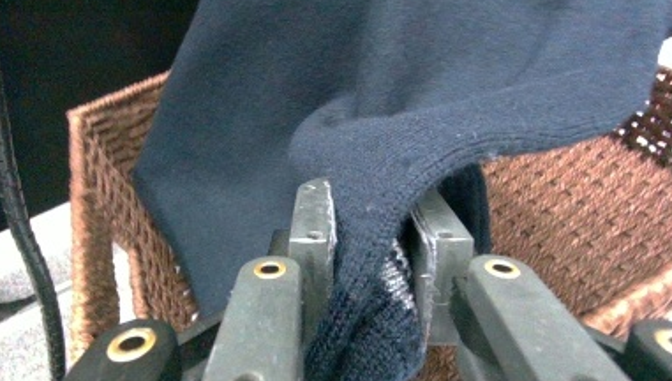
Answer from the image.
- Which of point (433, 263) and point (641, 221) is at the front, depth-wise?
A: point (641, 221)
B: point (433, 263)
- B: point (433, 263)
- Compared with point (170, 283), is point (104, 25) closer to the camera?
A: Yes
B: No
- B: No
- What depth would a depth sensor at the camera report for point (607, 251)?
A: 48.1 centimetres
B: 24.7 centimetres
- B: 24.7 centimetres
